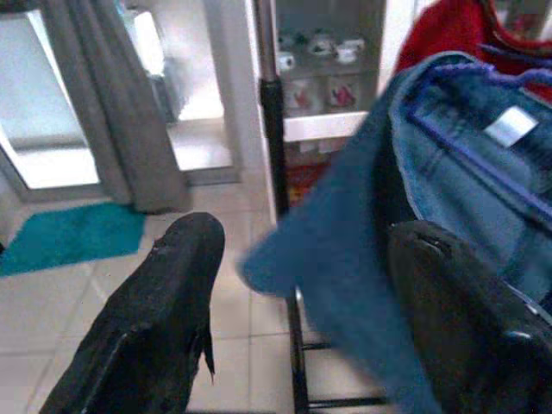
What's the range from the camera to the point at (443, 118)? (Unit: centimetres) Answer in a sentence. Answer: The range from the camera to the point at (443, 118) is 25.4 centimetres.
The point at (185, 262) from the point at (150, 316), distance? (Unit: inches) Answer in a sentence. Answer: The point at (150, 316) lies at a distance from the point at (185, 262) of about 0.5 inches.
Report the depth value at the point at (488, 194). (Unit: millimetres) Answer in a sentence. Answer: The point at (488, 194) lies at roughly 249 millimetres from the camera.
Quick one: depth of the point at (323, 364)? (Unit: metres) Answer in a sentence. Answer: The distance between the lens and the point at (323, 364) is 0.873 metres.
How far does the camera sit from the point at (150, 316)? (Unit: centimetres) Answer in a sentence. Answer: Along the camera's viewing axis, the point at (150, 316) is 6.1 centimetres out.
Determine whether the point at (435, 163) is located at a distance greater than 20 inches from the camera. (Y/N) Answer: N.
